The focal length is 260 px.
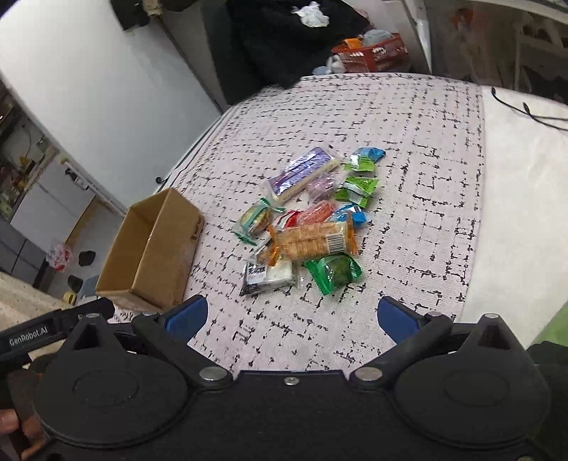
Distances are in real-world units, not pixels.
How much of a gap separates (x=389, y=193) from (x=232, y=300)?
0.253 m

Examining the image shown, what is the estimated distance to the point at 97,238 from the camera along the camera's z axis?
166.3 centimetres

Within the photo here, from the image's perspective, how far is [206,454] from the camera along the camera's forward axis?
0.032 m

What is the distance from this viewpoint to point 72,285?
140.1cm

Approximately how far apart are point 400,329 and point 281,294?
0.229m

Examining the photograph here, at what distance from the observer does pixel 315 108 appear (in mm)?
518

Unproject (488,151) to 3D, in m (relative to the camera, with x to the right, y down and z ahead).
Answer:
(0.291, -0.121, 0.299)

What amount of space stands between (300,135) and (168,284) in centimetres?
35.6

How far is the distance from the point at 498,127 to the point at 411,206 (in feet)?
0.779

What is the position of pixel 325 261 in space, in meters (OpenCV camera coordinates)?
(0.035, 0.030, 0.273)

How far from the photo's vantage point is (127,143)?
1.219m

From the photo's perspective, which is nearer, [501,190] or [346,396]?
[346,396]

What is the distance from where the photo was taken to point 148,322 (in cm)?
7.7

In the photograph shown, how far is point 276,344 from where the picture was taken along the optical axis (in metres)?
0.284

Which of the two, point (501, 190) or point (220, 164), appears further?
point (220, 164)

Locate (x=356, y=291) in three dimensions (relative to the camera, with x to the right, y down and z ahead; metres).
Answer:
(0.071, 0.064, 0.281)

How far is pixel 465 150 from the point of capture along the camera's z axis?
1.034 ft

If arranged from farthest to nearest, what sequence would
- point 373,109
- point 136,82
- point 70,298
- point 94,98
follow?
point 70,298, point 136,82, point 94,98, point 373,109

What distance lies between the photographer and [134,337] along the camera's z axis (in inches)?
2.88

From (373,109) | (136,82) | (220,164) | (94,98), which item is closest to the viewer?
(373,109)

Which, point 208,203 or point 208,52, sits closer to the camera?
point 208,203

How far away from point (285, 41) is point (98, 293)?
727 millimetres

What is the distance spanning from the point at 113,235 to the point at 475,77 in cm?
212.4
